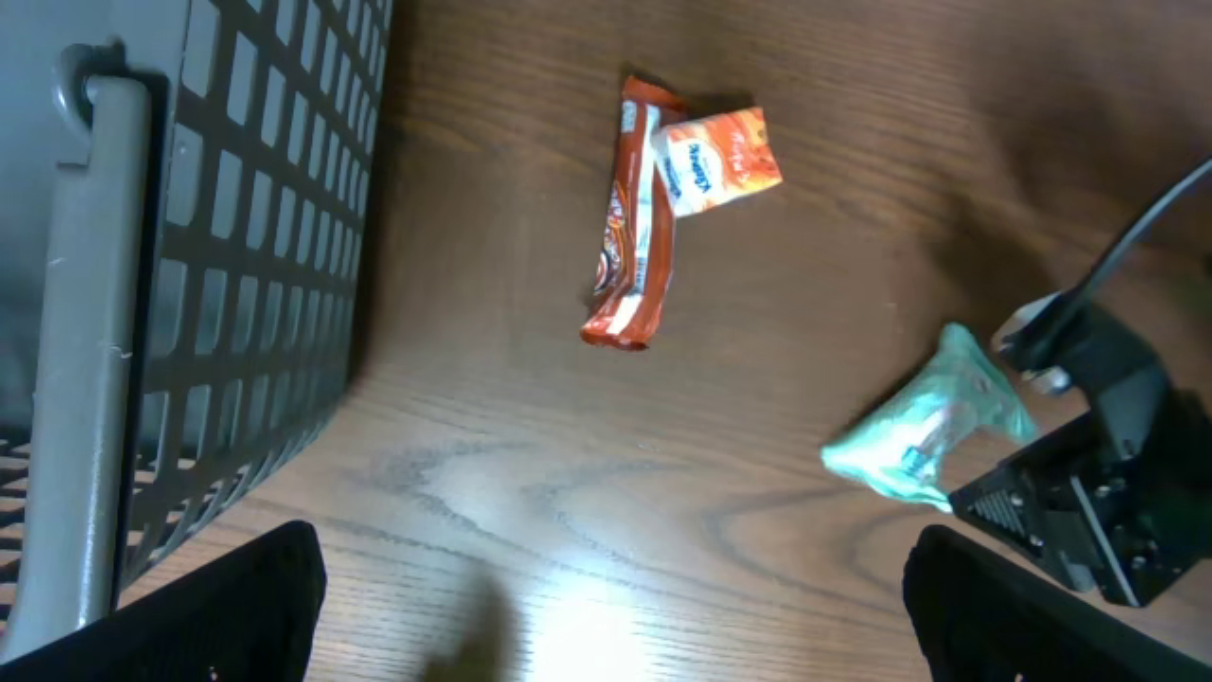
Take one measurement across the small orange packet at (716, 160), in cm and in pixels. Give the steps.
Physical size ≈ 5.0 cm
Endpoints: (704, 119), (728, 201)
Size in pixels = √((728 − 704)² + (201 − 119)²) = 85 px
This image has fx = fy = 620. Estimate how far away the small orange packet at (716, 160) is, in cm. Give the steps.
Distance = focal length × physical size ÷ size in pixels = 620 × 5.0 ÷ 85 = 36.5 cm
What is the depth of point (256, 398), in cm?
24.2
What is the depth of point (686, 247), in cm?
41.1
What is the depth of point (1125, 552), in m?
0.264
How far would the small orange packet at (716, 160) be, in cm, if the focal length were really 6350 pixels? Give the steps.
Distance = focal length × physical size ÷ size in pixels = 6350 × 5.0 ÷ 85 = 373.5 cm
